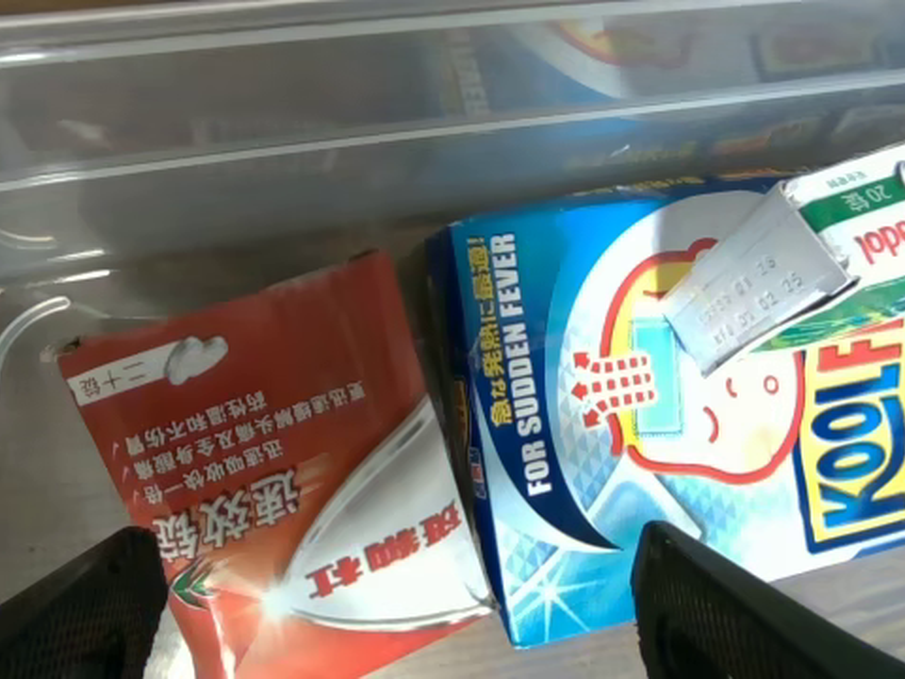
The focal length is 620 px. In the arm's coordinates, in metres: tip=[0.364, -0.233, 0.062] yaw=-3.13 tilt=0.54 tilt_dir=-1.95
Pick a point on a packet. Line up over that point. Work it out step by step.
Packet: pixel (255, 406)
Where the gripper would land: (350, 515)
Offset right in the image: about -0.019 m
Offset up in the image: about 0.021 m
Image right, in the arm's axes = (cos(yaw), sin(yaw)) = (cos(-3.13), sin(-3.13)) = (-1.000, -0.012)
Image up, in the arm's axes = (-sin(yaw), cos(yaw)) = (0.012, -1.000)
Move = offset right * image right + offset up * image up = -0.019 * (-1.000, -0.012) + 0.021 * (0.012, -1.000) = (0.019, -0.021) m
Goal = tip + move = (0.364, -0.233) + (0.019, -0.021) = (0.383, -0.254) m
Length of the move = sqrt(0.019^2 + (-0.021)^2) = 0.028 m
Lined up already (within 0.02 m)? 0.028 >= 0.02, so no
